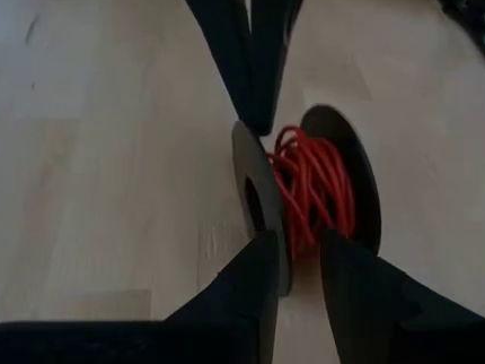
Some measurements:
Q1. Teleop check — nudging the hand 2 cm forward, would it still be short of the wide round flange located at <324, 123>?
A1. Yes

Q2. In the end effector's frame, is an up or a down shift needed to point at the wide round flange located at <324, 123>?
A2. Up

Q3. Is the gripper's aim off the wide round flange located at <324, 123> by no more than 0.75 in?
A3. No

